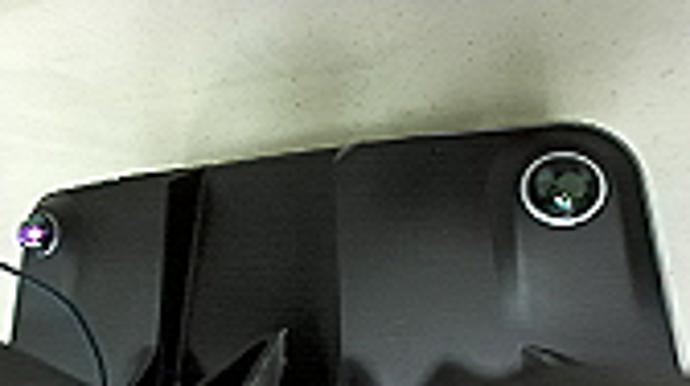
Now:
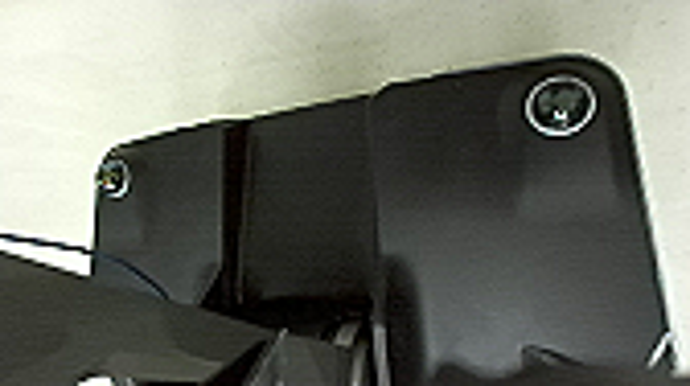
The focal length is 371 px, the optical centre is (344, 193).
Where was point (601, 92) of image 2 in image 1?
[613, 175]
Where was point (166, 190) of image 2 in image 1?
[100, 251]
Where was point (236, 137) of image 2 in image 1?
[185, 189]
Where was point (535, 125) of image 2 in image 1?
[532, 210]
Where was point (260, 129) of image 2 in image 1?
[215, 179]
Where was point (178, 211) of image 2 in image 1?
[112, 278]
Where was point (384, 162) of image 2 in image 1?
[349, 240]
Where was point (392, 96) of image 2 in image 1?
[360, 158]
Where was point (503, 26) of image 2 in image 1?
[494, 66]
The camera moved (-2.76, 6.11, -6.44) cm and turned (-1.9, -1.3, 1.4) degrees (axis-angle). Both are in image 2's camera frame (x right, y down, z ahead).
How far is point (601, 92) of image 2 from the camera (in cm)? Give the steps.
Same point in image 1: (613, 175)
Lens distortion: small
With the camera's turn undone = (613, 175) rotated by (1.9, 1.3, -1.4) degrees = (626, 155)
Parallax in y = 155 - 92 = 63 px
Pixels from centre = 155 - 193 = -38 px
Depth = (focal length · move down - pixels from centre · move ahead) / parallax = (371 · 6.11 - (-38) · (-6.44)) / 63 = (2266.81 - 244.72) / 63 = 2022.09 / 63 = 32.1 cm
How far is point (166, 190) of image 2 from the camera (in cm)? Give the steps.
Same point in image 1: (100, 251)
Lens distortion: small
With the camera's turn undone = (100, 251) rotated by (1.9, 1.3, -1.4) degrees = (114, 243)
Parallax in y = 243 - 190 = 53 px
Pixels from centre = 243 - 193 = 50 px
Depth = (focal length · move down - pixels from centre · move ahead) / parallax = (371 · 6.11 - 50 · (-6.44)) / 53 = (2266.81 - (-322)) / 53 = 2588.81 / 53 = 48.8 cm
